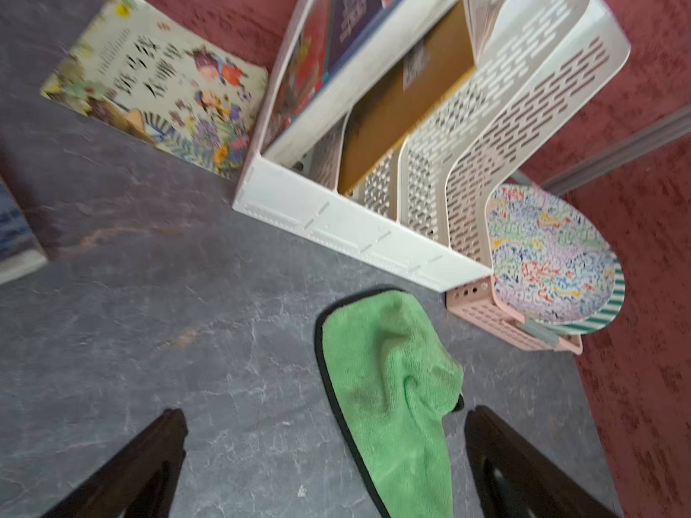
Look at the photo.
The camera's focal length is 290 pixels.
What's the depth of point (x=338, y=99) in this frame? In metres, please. 0.277 m.
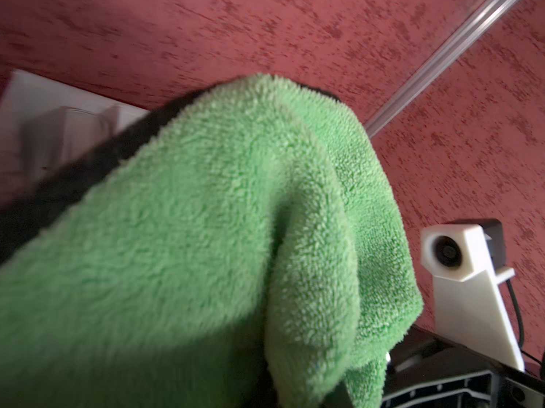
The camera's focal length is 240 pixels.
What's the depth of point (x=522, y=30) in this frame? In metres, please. 0.453 m.
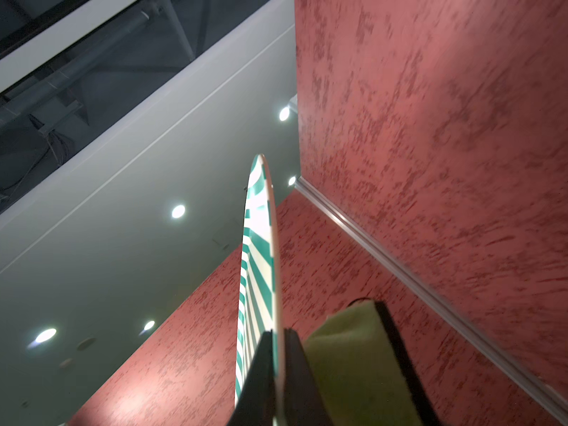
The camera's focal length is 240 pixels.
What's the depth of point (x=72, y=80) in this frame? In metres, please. 1.254 m.
